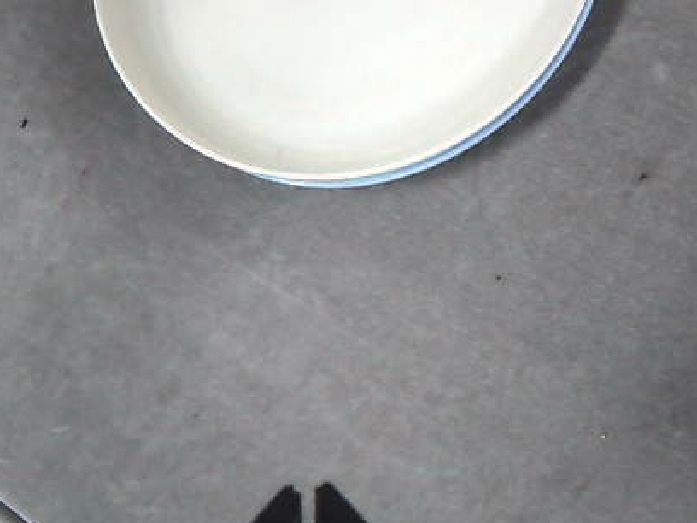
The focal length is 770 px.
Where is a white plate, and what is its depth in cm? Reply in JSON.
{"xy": [340, 28], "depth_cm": 33.3}
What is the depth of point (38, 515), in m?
0.342
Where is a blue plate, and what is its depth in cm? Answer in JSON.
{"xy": [556, 64], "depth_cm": 28.5}
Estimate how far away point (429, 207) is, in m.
0.316
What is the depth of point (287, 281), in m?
0.329
